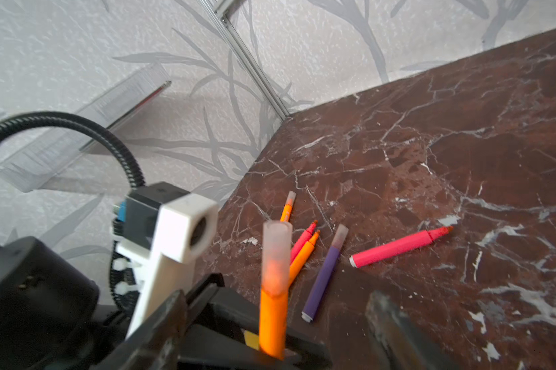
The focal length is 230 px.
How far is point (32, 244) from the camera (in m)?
0.144
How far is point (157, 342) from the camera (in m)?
0.071
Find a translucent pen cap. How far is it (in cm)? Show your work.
Position in the image: (276, 234)
Endpoints: (273, 295), (278, 221)
Size in the image = sqrt((278 - 273)^2 + (295 - 221)^2) = 74 px
Real size ≈ 3.8 cm
Depth = focal length * real size / size in the image = 230 * 3.8 / 74 = 11.8 cm
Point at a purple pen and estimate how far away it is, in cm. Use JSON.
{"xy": [321, 282], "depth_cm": 30.6}
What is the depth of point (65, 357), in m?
0.143
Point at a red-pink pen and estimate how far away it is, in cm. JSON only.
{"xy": [419, 239], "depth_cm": 26.8}
